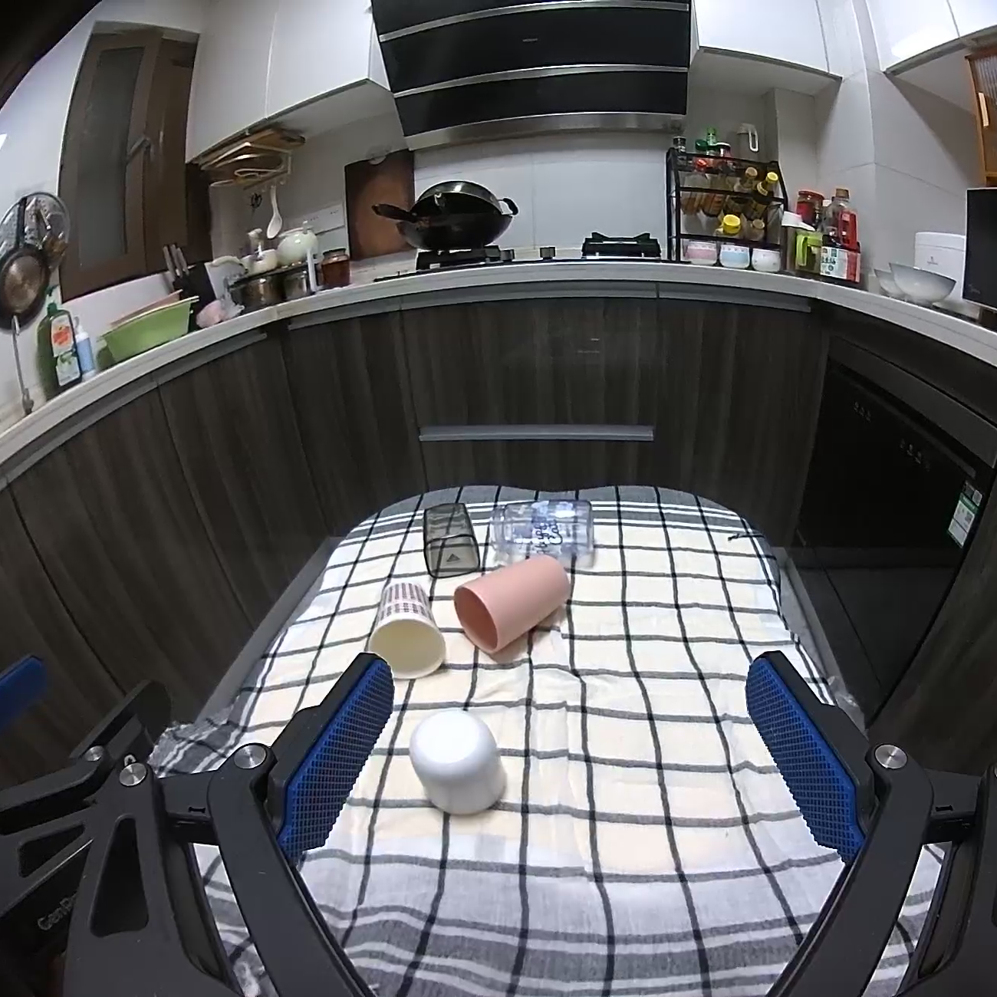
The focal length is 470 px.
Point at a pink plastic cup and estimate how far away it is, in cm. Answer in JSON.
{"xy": [513, 603], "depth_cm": 44.5}
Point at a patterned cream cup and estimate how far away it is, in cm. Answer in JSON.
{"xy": [407, 630], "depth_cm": 41.1}
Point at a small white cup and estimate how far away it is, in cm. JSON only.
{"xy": [457, 760], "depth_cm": 28.9}
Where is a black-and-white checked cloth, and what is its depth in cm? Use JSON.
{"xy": [639, 737], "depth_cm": 37.4}
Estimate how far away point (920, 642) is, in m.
0.582
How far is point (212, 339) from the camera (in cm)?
76.3
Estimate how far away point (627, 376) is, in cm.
104.5
